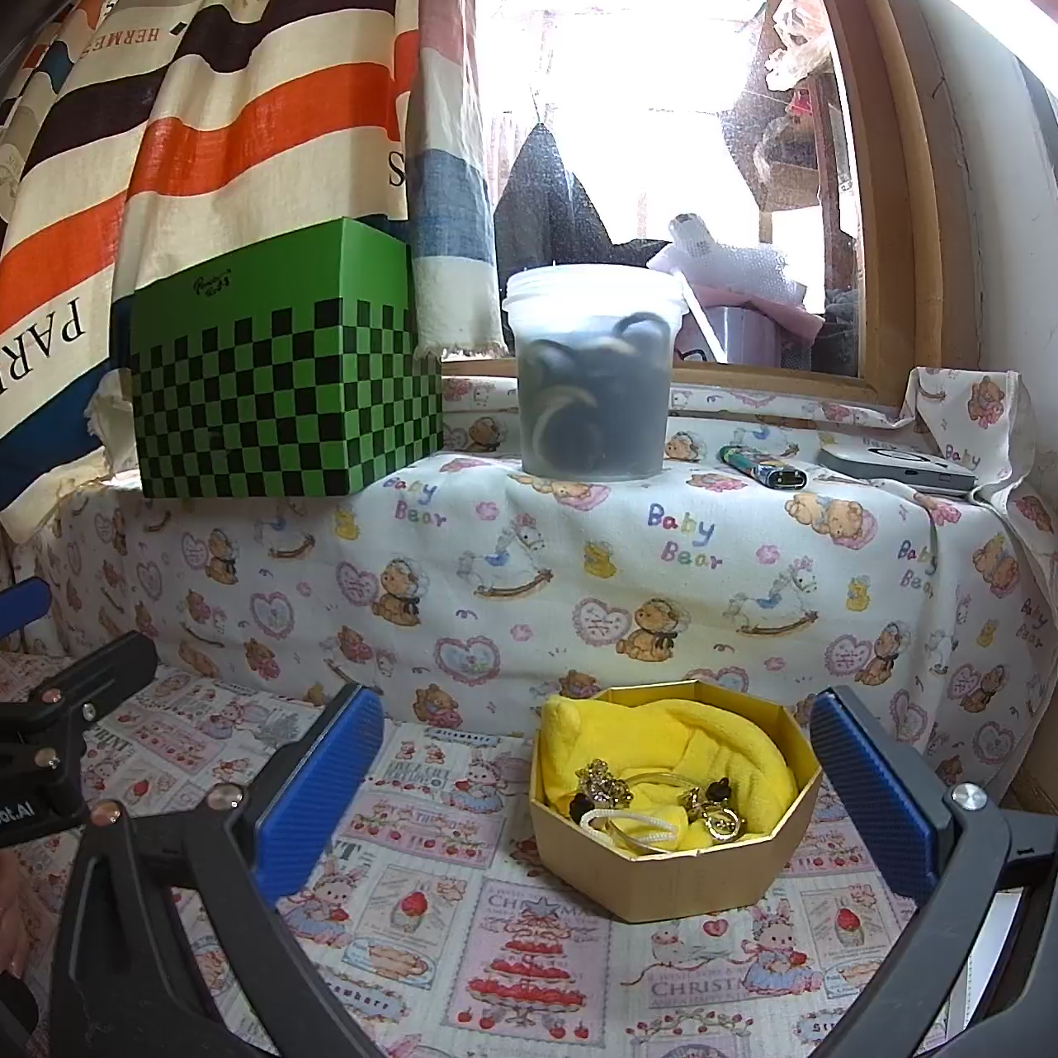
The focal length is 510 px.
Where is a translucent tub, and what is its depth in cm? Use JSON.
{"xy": [592, 372], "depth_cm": 22.7}
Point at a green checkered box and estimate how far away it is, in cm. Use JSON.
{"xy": [280, 372], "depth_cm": 19.4}
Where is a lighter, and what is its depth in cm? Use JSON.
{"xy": [762, 468], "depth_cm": 24.9}
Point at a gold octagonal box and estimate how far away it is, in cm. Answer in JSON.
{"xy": [667, 872], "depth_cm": 14.2}
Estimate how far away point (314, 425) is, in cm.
20.3
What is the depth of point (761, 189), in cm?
61.1
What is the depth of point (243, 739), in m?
0.228
